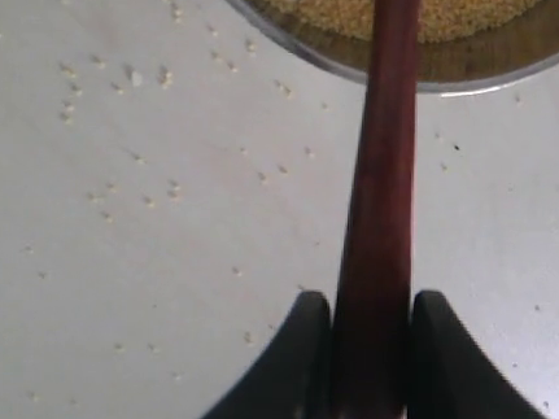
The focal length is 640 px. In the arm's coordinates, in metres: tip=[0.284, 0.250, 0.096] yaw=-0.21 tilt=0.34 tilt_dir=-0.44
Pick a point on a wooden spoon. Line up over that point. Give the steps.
Wooden spoon: pixel (368, 361)
Spot straight below the gripper: (370, 338)
Error right in the image ≈ -0.005 m
Error up in the image ≈ 0.007 m (measured parallel to the ground, though from here the point appears below the landing spot)
Image right, in the arm's axes = (cos(yaw), sin(yaw)) = (cos(-0.21), sin(-0.21)) = (0.978, -0.208)
Image up, in the arm's axes = (-sin(yaw), cos(yaw)) = (0.208, 0.978)
Move = error right × image right + error up × image up = -0.005 × (0.978, -0.208) + 0.007 × (0.208, 0.978) = (-0.003, 0.008) m
Goal = tip + move = (0.284, 0.250) + (-0.003, 0.008) = (0.281, 0.258) m
Length of the move = √((-0.003)² + 0.008²) = 0.009 m
Lined up before the move (within 0.02 m)? 0.009 < 0.02, so yes
